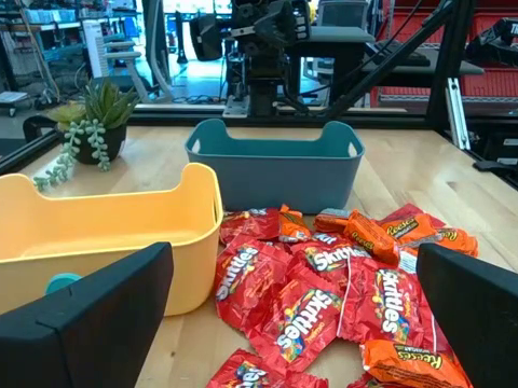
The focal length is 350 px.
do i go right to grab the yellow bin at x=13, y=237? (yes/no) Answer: No.
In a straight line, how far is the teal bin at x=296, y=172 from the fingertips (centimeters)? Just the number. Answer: 26.9
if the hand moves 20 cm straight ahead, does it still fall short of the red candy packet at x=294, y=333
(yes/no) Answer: No.
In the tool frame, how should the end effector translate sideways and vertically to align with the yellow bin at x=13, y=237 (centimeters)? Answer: left by 24.9, down by 8.9
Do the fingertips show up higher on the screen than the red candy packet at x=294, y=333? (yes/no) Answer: Yes.
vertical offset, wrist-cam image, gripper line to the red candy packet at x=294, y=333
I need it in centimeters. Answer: down by 12.3
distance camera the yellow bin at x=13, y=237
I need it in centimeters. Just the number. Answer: 32.2
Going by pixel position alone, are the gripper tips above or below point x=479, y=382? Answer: Above.
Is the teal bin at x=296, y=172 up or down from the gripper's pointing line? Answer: down
